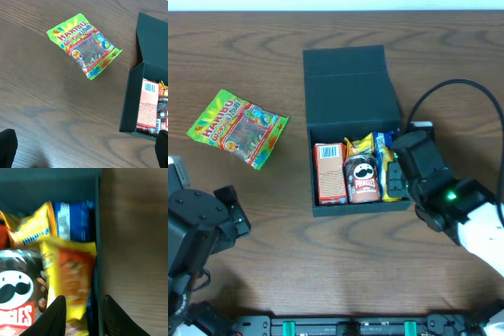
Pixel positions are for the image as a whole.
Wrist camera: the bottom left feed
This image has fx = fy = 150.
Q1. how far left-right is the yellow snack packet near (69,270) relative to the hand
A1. 1.1 cm left

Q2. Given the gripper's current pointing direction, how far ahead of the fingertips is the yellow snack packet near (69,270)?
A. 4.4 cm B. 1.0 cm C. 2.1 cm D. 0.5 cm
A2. A. 4.4 cm

